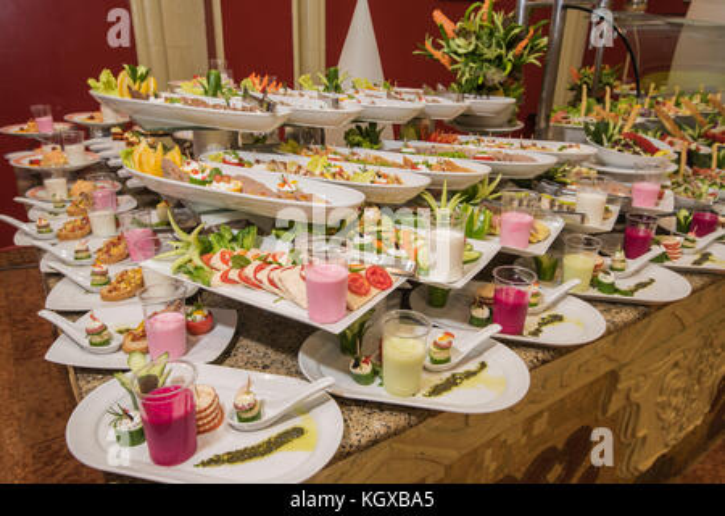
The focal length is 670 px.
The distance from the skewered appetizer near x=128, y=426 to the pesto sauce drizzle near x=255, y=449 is 13 centimetres.
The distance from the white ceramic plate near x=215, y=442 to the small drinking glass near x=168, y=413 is 7 centimetres.
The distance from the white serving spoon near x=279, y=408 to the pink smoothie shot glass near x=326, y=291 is 13 centimetres.
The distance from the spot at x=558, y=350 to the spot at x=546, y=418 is 13 centimetres.
